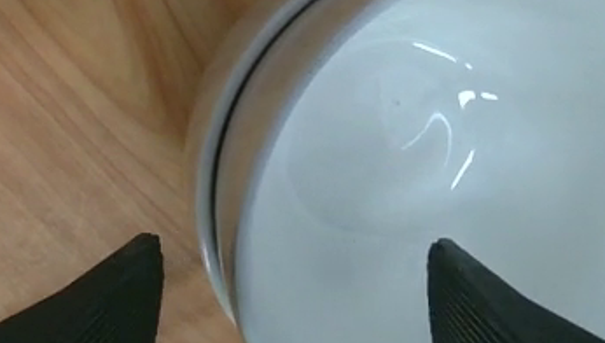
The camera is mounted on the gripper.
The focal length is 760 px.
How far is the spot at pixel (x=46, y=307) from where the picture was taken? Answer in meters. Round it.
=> 0.10 m
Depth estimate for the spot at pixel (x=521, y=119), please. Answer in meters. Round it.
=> 0.19 m
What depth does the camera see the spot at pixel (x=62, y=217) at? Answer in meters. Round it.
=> 0.21 m
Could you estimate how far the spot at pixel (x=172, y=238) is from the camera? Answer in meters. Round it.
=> 0.23 m
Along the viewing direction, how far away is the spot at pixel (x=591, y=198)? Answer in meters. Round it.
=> 0.19 m
